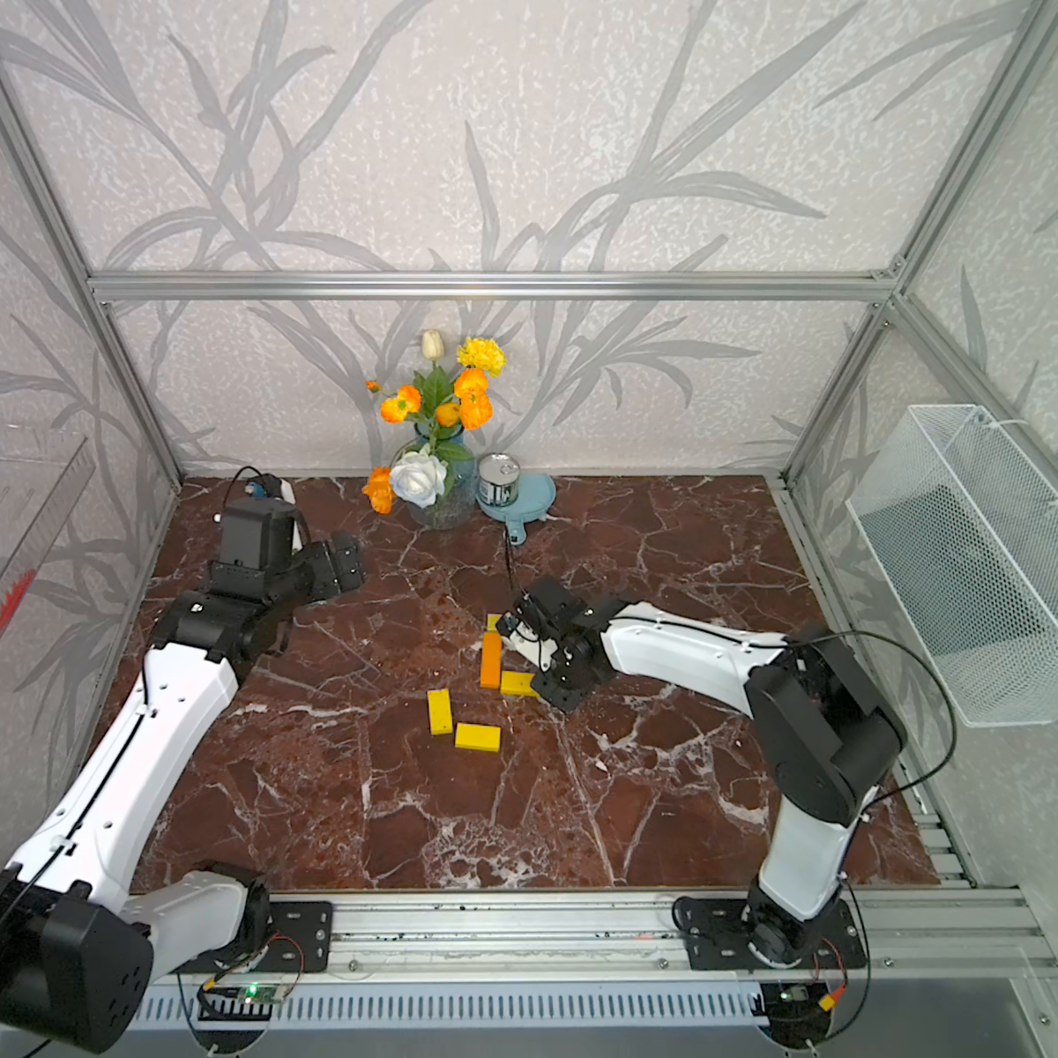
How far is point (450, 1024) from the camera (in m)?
0.70
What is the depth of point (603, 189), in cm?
88.4
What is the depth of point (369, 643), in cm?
100.8
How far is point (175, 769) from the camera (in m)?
0.48
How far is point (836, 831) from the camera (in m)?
0.53
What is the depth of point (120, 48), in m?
0.76
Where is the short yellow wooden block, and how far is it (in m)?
(469, 735), 0.903 m
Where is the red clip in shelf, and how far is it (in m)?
(13, 599), 0.669 m
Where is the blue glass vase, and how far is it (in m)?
(437, 442), 1.016 m
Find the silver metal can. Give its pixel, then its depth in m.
(498, 470), 1.163 m
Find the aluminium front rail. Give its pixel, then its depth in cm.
(979, 936), 76.4 cm
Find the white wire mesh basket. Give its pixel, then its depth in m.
(1053, 637), 0.598 m
